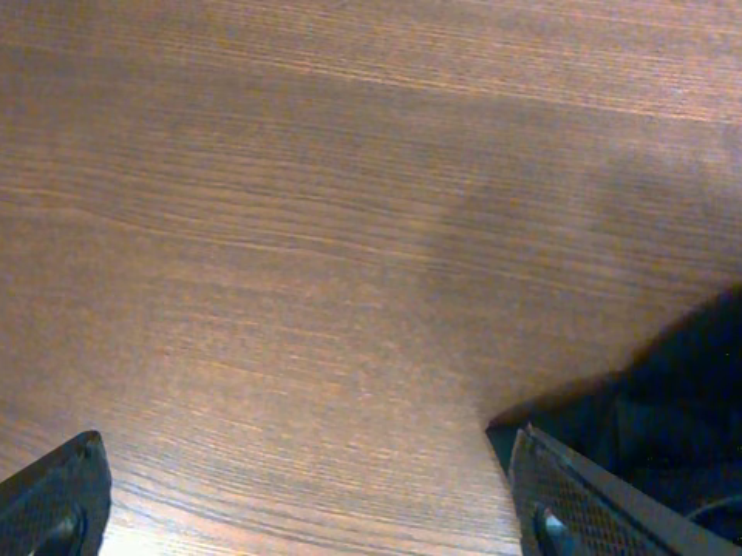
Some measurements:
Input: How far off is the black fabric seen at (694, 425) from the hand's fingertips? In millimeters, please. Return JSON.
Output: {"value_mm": 271}
